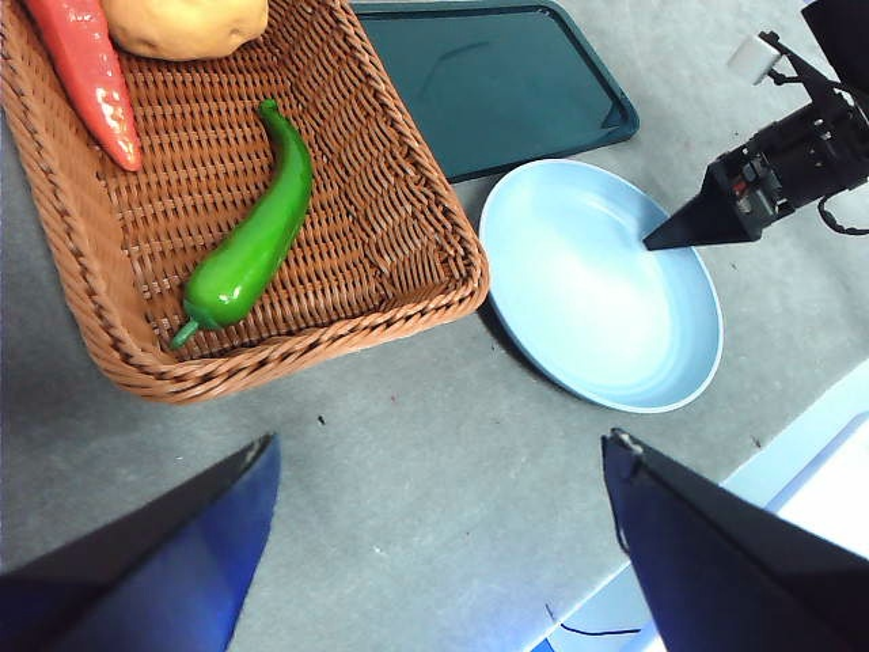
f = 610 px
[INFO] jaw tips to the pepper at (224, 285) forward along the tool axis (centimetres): 16
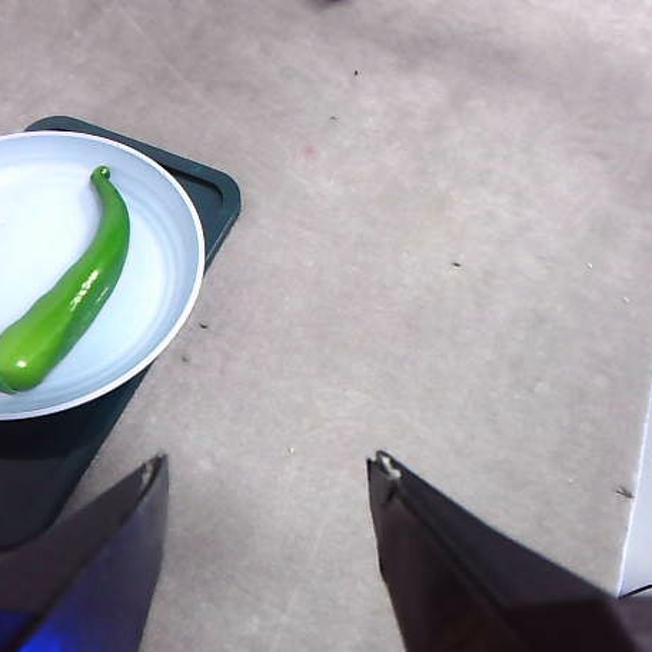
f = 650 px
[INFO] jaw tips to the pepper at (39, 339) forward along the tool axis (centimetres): 21
